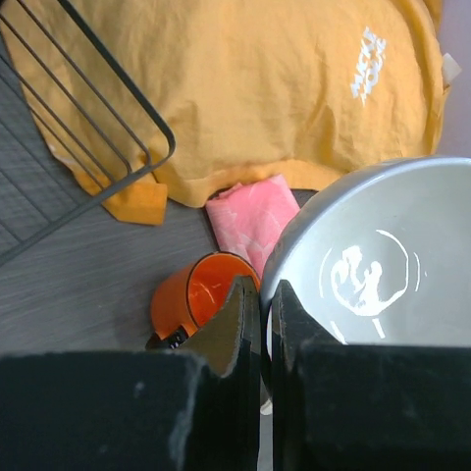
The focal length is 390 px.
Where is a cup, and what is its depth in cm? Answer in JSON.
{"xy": [179, 311], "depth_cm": 33.9}
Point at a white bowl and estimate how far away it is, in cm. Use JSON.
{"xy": [439, 250], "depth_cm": 17.9}
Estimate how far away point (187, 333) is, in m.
0.332
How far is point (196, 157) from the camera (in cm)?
39.9
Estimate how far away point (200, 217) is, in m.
0.474
